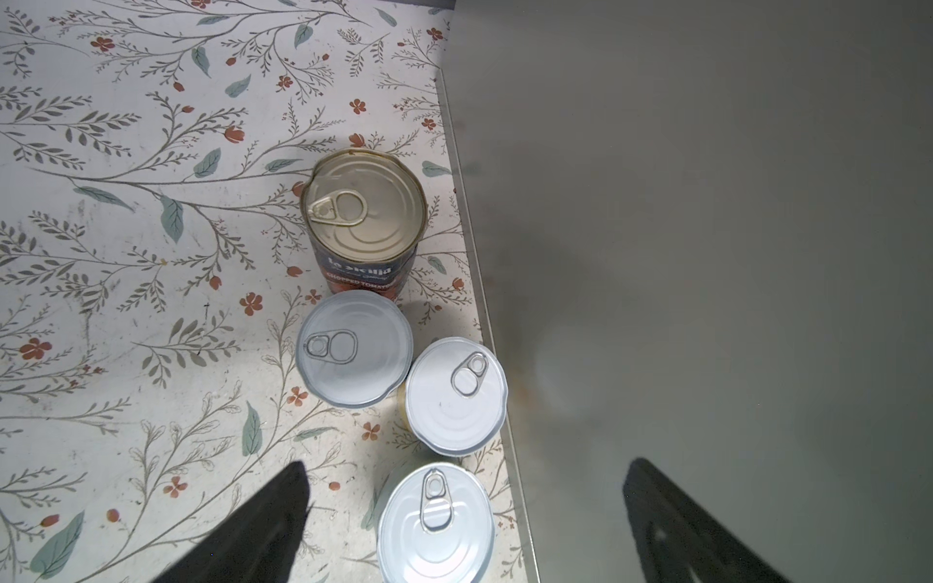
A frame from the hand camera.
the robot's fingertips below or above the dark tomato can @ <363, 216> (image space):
below
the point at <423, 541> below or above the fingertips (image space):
below
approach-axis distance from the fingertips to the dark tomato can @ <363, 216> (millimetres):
136
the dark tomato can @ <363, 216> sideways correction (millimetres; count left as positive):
+60
